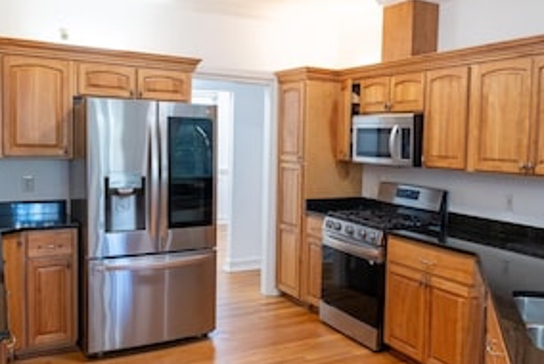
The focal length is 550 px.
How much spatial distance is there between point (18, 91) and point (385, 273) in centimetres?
285

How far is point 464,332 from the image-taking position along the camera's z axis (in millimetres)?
3139

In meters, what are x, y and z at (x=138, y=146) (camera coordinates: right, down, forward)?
(-0.88, -0.24, 3.85)

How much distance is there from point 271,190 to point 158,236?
1.53m

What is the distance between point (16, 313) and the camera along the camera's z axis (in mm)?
3837

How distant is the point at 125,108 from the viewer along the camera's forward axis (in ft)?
12.5

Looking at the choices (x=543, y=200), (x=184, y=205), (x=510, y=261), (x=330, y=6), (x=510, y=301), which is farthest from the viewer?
(x=330, y=6)

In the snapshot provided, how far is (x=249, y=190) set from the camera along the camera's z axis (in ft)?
21.2

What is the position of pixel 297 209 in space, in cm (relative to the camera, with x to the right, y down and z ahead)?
(25, 25, 490)

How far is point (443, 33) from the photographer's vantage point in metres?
4.18

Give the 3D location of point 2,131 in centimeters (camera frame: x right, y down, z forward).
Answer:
(-181, -35, 397)

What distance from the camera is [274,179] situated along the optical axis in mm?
5189

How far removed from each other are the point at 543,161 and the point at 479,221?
918 mm

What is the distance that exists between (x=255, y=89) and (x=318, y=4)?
5.32 feet

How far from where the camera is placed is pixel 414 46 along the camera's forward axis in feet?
13.5

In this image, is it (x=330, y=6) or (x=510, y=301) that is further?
(x=330, y=6)

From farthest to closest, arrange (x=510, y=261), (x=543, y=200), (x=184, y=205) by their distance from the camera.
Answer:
(x=184, y=205) → (x=543, y=200) → (x=510, y=261)

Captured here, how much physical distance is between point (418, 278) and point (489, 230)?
0.72m

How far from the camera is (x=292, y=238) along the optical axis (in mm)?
5018

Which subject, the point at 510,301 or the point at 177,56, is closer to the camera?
the point at 510,301

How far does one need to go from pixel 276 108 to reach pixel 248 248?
2.00 metres

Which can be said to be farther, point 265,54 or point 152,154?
point 265,54

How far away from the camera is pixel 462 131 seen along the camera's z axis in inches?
141
